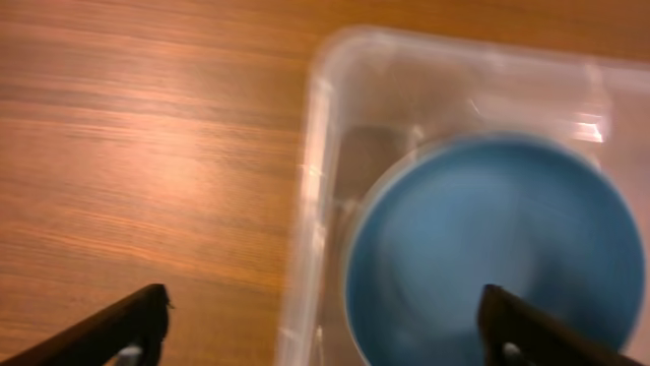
1. At which pixel can you see the blue bowl, and how far away, in millimetres?
488,253, 274 millimetres
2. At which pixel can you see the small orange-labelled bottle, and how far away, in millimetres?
No small orange-labelled bottle visible
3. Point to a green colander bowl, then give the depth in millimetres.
Green colander bowl not visible
